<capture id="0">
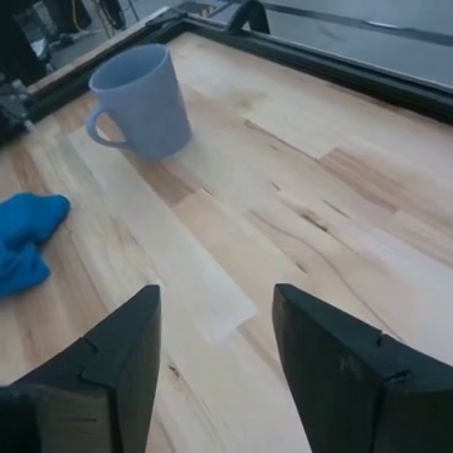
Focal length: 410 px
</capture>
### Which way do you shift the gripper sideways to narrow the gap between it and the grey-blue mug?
Left.

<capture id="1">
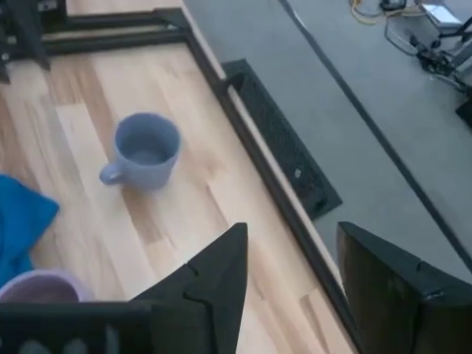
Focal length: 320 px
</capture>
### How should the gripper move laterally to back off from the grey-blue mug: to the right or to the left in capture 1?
Right.

